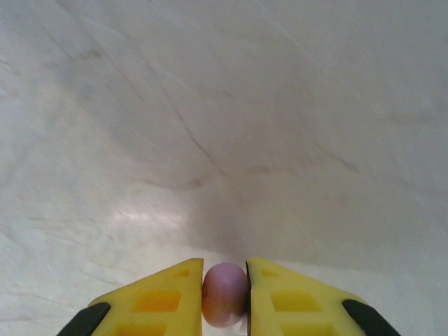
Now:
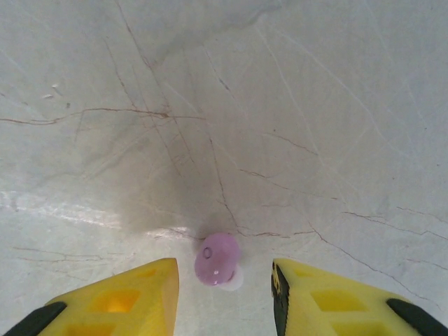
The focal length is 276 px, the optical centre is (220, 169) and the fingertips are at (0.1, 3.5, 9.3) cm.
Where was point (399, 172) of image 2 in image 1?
out of view
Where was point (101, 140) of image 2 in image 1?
[52, 99]
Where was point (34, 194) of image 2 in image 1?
[25, 166]
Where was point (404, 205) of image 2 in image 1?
out of view
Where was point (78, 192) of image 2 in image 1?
[55, 157]
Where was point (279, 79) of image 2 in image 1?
out of view
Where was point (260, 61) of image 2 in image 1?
out of view
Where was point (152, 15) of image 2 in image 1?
out of view
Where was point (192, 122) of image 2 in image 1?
[123, 51]
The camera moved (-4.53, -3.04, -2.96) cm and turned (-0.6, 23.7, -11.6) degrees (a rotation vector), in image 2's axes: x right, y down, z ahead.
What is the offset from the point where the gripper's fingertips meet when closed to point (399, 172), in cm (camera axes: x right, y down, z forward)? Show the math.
In image 1: out of view, so can't triangulate
Depth ≈ 12.2 cm
Right of the camera = (x − centre x) × depth / focal length = (399 − 220) × 12.2 / 276 = 7.9 cm
Down from the camera = (y − centre y) × depth / focal length = (172 − 169) × 12.2 / 276 = 0.1 cm
Offset = (right, down, depth) − fingertips = (7.9, 0.1, 12.2) − (0.1, 3.5, 9.3) = (7.8, -3.4, 2.9) cm
If I closed now, would that point be between the fingertips? no
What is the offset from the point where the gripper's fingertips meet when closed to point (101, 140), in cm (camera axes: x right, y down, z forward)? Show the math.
In image 1: (52, 99)
Lens distortion: small
With the camera's turn undone = (52, 99) rotated by (0.6, -23.7, 11.6) degrees = (-142, 0)
Disparity in x = -142 − 101 = -243 px
Pixels from centre = -142 − 220 = -362 px
Depth = (focal length × move right − pixels from centre × move ahead) / disparity = (276 × (-4.53) − (-362) × (-2.96)) / (-243) = (-1250.28 − 1071.52) / (-243) = -2321.8 / (-243) = 9.6 cm
Right of the camera = (x − centre x) × depth / focal length = (101 − 220) × 9.6 / 276 = -4.1 cm
Down from the camera = (y − centre y) × depth / focal length = (140 − 169) × 9.6 / 276 = -1.0 cm
Offset = (right, down, depth) − fingertips = (-4.1, -1.0, 9.6) − (0.1, 3.5, 9.3) = (-4.2, -4.5, 0.3) cm
If I closed now, would that point be between the fingertips? no
